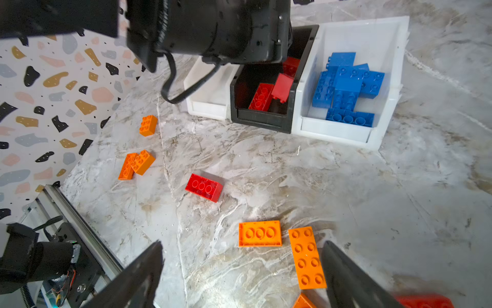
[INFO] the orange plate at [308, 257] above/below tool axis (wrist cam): 5 in down.
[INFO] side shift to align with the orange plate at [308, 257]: 3 in right.
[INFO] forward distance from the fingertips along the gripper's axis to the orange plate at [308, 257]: 3 in.
